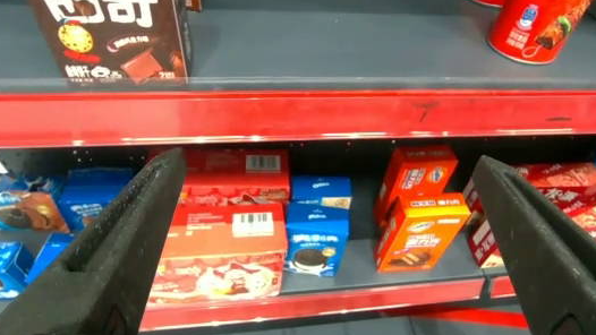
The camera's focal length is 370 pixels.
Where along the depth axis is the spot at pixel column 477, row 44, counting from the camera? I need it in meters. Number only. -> 0.37
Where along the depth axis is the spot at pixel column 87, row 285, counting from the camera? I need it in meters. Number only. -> 0.08
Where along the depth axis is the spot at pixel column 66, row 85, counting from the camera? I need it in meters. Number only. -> 0.27
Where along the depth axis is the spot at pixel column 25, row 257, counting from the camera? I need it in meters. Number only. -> 0.54
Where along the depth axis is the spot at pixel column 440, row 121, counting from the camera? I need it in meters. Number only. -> 0.31
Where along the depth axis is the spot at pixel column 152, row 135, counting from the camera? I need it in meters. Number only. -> 0.29
